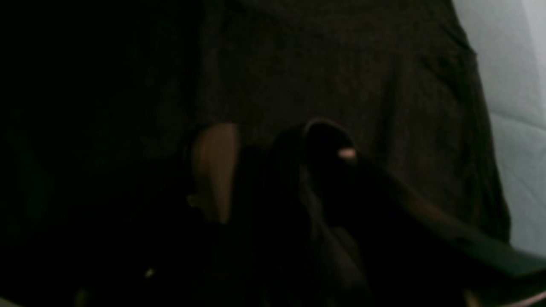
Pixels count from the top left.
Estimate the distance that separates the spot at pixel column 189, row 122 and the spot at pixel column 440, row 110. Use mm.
181 millimeters
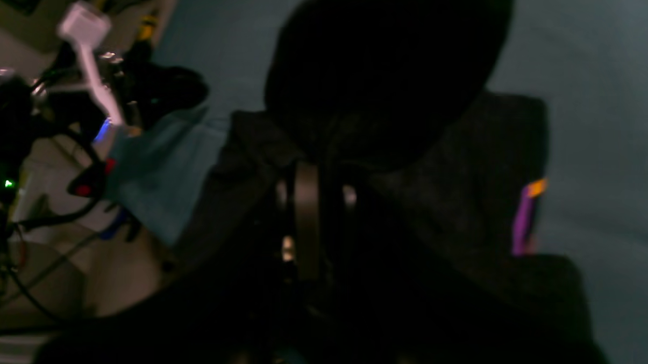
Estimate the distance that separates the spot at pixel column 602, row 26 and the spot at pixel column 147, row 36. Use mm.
748 millimeters
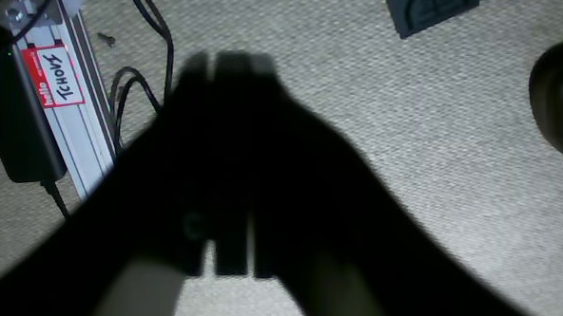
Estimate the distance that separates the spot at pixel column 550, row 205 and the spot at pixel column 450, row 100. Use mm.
279 millimeters
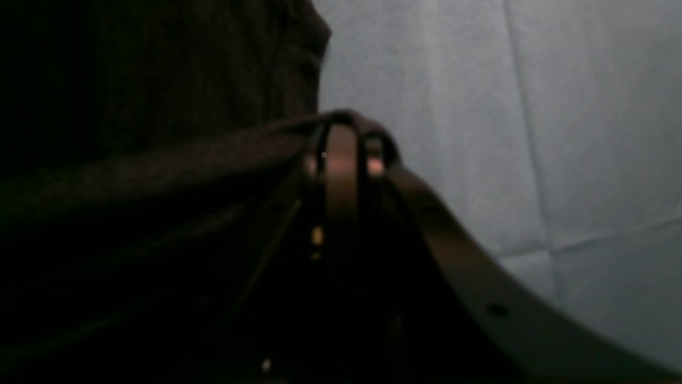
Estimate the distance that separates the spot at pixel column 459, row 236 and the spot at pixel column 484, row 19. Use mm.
193 millimeters
